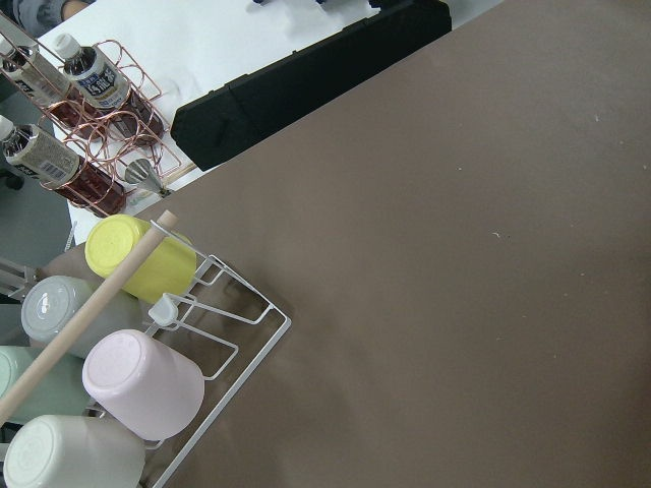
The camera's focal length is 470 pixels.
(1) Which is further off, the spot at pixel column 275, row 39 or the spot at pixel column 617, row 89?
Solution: spot at pixel column 275, row 39
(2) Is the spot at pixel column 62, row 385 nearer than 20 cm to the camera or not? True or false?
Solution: false
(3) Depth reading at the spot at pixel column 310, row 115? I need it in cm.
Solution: 60.4
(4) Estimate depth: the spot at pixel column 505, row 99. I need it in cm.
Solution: 53.2
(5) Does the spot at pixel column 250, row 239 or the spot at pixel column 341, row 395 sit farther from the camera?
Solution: spot at pixel column 250, row 239
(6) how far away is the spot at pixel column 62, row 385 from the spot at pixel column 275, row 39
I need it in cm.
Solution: 64.7
